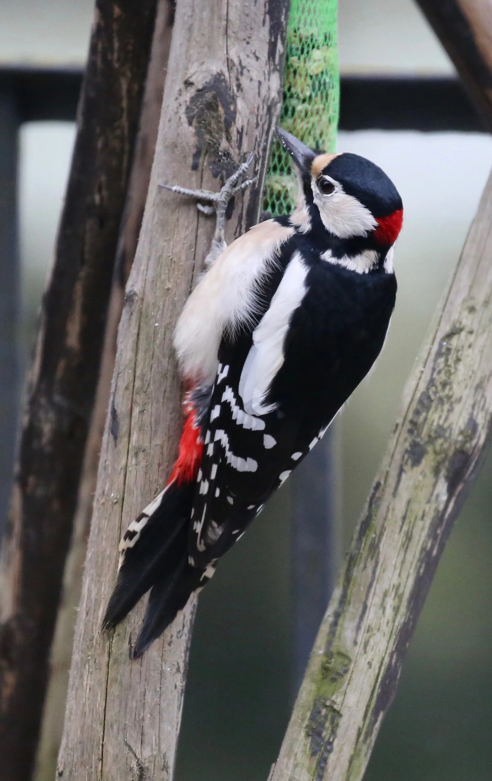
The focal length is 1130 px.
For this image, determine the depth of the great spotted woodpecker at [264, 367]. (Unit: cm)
around 45.4 centimetres
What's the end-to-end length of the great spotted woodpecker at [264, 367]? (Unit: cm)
around 22.0 centimetres
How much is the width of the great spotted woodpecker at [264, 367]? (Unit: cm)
around 7.3 centimetres
